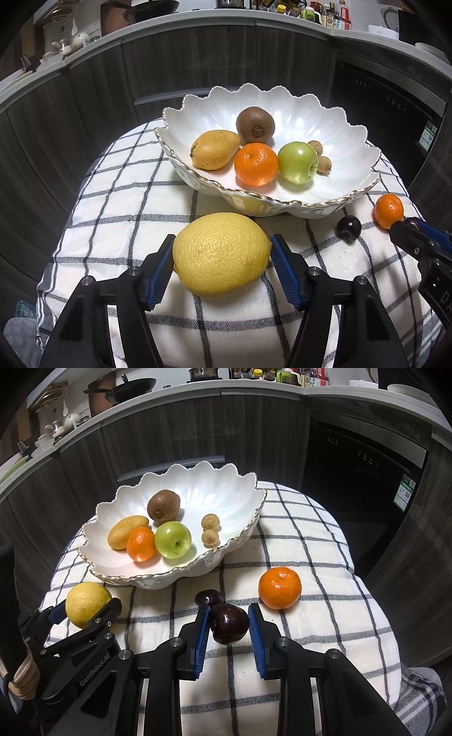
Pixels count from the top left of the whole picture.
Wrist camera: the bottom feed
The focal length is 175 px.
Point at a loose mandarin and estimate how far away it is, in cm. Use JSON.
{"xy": [280, 588], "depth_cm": 16.3}
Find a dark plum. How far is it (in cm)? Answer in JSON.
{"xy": [230, 624], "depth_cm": 10.3}
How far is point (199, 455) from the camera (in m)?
0.704
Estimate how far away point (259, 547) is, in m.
0.245
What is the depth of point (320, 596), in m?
0.187
